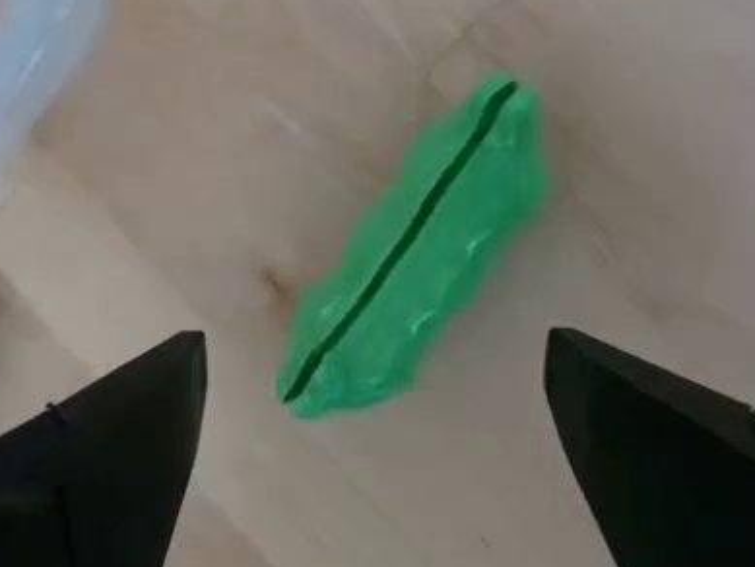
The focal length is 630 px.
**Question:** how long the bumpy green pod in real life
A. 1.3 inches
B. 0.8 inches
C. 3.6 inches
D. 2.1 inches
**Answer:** C. 3.6 inches

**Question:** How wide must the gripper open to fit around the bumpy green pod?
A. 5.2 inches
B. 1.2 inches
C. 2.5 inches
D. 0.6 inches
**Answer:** B. 1.2 inches

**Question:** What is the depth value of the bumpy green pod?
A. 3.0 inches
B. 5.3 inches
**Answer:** B. 5.3 inches

